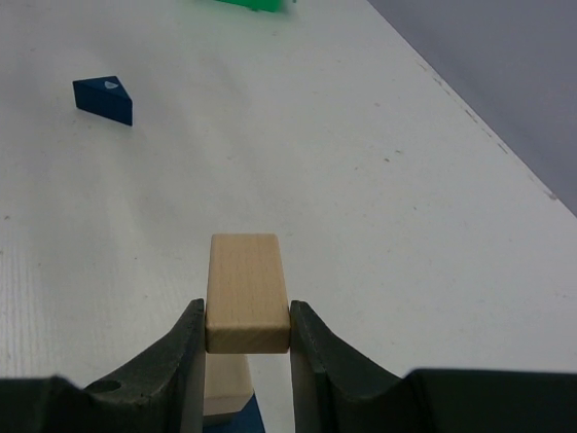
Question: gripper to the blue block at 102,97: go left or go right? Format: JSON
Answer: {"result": "left"}

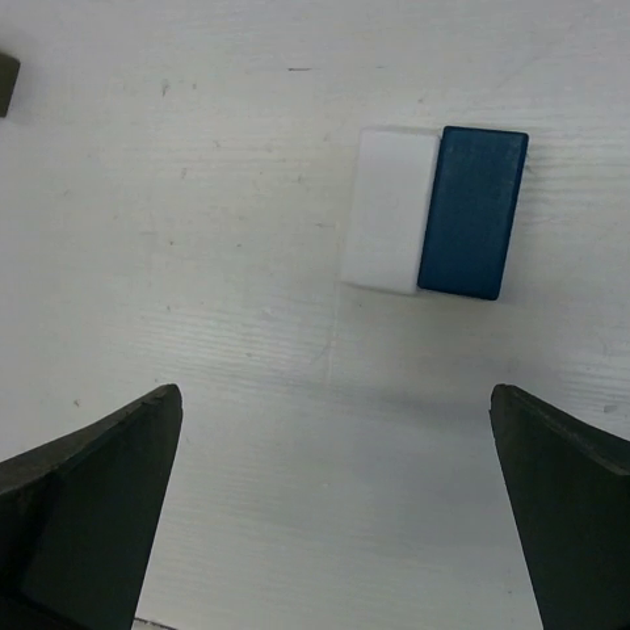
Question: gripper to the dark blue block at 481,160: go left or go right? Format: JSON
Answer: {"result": "right"}

